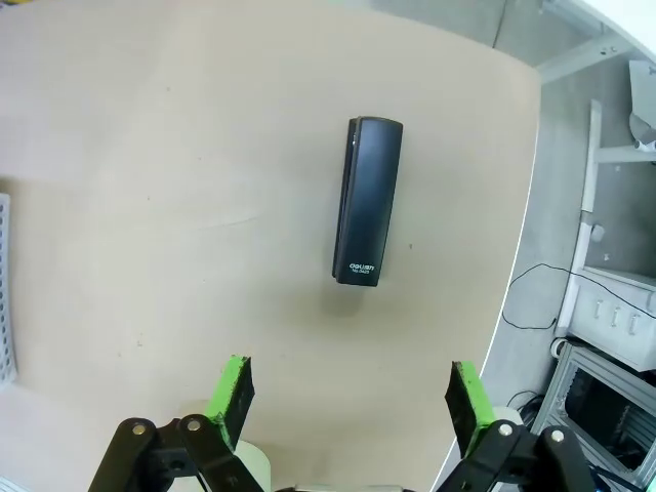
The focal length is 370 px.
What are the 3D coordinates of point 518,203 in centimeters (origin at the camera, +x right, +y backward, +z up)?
(16.0, -28.2, 4.3)

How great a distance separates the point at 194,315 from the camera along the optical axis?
0.28 metres

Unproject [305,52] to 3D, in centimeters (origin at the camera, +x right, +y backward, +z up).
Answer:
(-1.7, -25.6, 15.5)

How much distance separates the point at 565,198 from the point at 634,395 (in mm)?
754

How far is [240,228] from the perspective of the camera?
273mm

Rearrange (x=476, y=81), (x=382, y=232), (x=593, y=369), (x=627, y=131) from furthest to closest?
(x=627, y=131) > (x=593, y=369) > (x=476, y=81) > (x=382, y=232)

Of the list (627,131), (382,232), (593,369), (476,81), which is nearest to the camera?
(382,232)

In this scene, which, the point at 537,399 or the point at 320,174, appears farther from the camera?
the point at 537,399

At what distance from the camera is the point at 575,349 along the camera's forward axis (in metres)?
1.13

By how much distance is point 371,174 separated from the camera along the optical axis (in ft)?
0.73

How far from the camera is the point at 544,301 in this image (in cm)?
124.0

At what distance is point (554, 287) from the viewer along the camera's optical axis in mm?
1234

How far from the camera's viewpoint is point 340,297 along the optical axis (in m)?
0.28

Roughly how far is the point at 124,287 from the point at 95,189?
0.280ft

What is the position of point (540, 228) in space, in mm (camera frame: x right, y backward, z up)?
(772, -1195, 96)

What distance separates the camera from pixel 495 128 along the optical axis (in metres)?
0.27

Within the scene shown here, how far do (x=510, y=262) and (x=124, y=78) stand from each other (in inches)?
14.17

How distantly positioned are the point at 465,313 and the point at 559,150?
122.1 centimetres

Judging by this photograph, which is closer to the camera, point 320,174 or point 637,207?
point 320,174

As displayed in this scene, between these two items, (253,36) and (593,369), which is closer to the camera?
(253,36)

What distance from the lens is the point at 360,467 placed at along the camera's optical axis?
12.28 inches

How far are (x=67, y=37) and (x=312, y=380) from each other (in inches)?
15.14

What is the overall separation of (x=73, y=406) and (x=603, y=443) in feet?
4.76
